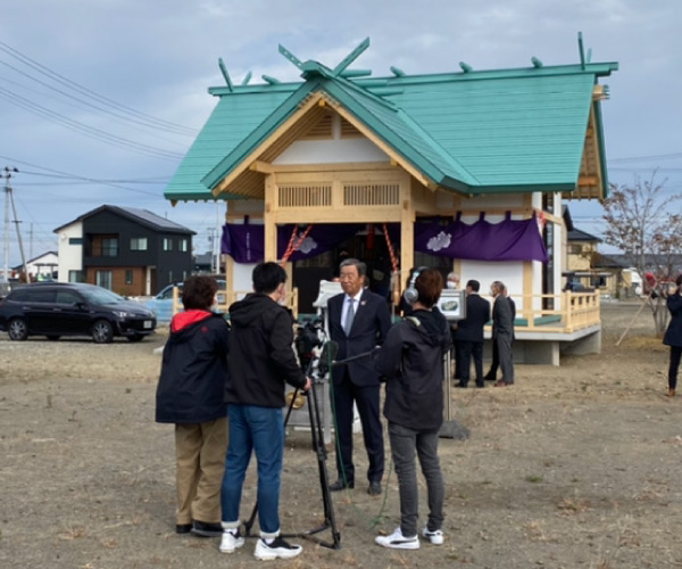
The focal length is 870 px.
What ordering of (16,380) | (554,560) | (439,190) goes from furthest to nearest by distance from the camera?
1. (439,190)
2. (16,380)
3. (554,560)

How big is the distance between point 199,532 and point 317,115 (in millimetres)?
12225

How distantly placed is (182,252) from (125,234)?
198 inches

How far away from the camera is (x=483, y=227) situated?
17734 mm

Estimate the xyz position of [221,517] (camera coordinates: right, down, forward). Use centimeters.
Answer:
(-81, 158, 591)

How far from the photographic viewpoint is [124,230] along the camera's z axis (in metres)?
65.0

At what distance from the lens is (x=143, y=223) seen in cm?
6438

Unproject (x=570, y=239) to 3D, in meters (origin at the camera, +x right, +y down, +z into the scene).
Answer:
(19.16, -3.76, 72.88)

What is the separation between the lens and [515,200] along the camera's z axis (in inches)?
698

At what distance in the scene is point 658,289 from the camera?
1848 centimetres

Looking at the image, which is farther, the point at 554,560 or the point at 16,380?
the point at 16,380

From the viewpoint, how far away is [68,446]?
8867 mm

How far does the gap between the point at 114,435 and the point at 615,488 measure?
5.29m

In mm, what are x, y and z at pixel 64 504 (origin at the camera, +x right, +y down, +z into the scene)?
(-2135, 1696, 6719)

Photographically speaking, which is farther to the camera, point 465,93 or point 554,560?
point 465,93

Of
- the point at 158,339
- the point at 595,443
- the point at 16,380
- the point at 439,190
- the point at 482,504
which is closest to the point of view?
the point at 482,504

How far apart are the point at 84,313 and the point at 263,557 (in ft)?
57.4

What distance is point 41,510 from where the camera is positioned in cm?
654

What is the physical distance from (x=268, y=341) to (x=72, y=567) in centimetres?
181

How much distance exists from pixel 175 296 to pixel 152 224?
157 feet

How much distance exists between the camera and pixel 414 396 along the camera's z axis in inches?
221

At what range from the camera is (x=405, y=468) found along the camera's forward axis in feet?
18.4

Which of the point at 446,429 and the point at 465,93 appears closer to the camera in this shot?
the point at 446,429
